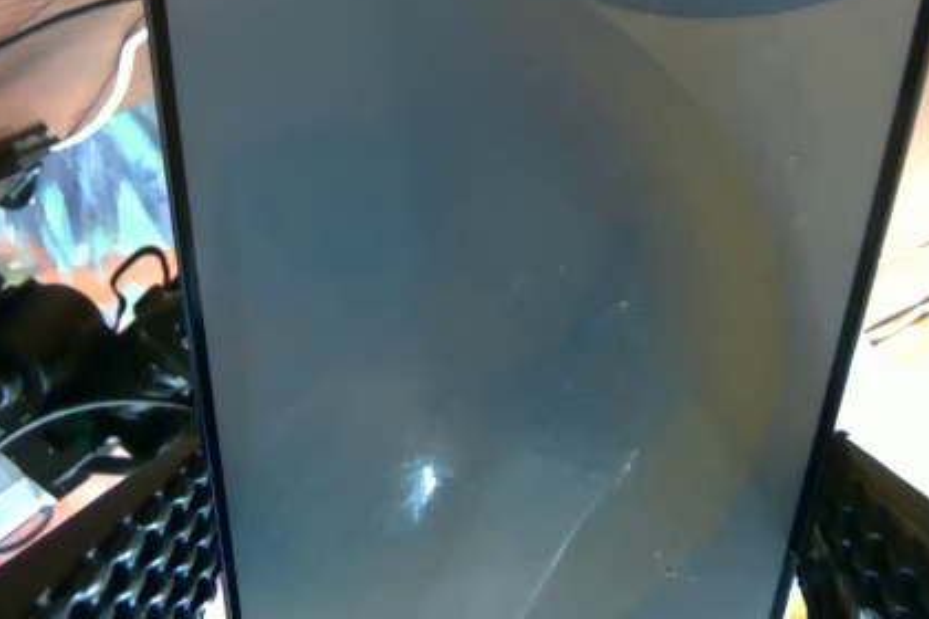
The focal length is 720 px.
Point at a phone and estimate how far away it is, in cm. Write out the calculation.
Location: (540, 43)
Edges: (175, 221), (883, 221)
Apparent size = 883 - 175 = 708 px
Real size ≈ 7.3 cm
Depth = focal length · real size / apparent size = 720 · 7.3 / 708 = 7.4 cm
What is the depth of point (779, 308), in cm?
7.7
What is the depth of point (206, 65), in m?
0.070
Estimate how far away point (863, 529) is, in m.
0.081
